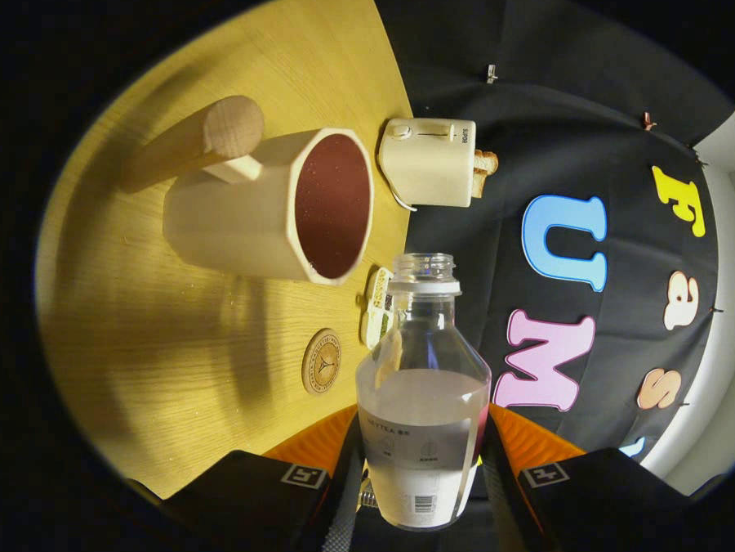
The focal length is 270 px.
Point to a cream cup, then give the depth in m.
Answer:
(265,205), 0.089 m

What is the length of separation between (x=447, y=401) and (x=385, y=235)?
457 millimetres

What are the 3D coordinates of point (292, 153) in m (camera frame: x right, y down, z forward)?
(-0.030, -0.051, 0.086)

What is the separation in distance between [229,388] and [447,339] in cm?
18.2

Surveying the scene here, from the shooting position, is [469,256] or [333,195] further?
[469,256]

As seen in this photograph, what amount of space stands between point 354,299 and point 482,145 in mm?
737

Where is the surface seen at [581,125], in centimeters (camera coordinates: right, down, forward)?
(74.9, -70.2, 60.8)

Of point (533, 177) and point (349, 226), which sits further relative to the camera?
point (533, 177)

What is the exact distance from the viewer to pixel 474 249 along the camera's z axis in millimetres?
707

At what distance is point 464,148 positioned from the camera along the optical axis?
362 millimetres

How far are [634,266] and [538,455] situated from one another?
922mm

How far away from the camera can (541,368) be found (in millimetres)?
613

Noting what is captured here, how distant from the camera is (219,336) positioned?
0.588ft

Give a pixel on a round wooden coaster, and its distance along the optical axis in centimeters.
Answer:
[322, 361], 29.8 centimeters

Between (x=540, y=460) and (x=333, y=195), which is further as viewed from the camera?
(x=333, y=195)

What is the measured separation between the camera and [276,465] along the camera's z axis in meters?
0.068

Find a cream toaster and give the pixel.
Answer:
(429, 161)

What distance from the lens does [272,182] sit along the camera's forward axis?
86mm

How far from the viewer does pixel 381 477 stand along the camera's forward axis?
0.096 meters

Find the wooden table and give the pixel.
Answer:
(143, 357)

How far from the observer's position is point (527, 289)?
0.650m
